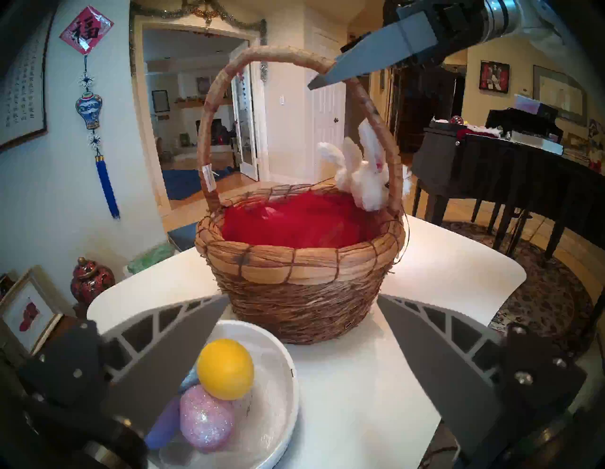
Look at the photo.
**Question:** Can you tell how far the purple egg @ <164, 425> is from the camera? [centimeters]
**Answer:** 12 centimeters

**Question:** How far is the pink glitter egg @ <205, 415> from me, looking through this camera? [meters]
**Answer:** 0.14 meters

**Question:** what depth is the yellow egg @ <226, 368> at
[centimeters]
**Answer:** 15 centimeters

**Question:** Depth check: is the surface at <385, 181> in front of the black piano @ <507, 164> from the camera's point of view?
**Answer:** Yes

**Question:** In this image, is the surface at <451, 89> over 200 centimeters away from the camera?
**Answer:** Yes

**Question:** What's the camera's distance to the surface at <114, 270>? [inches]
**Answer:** 46 inches

